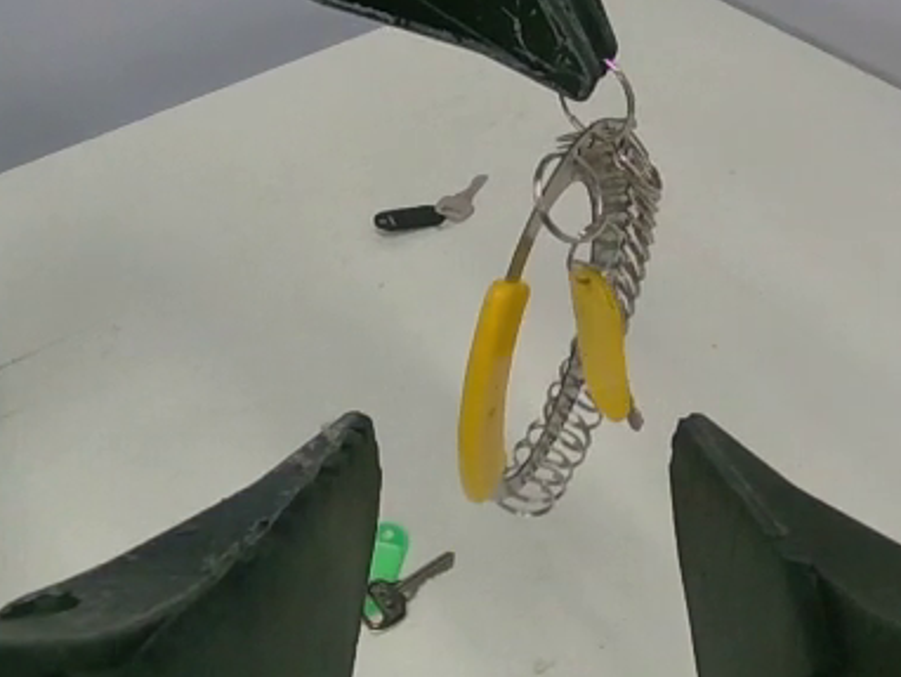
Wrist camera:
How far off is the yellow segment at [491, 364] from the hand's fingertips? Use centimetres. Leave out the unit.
8.3

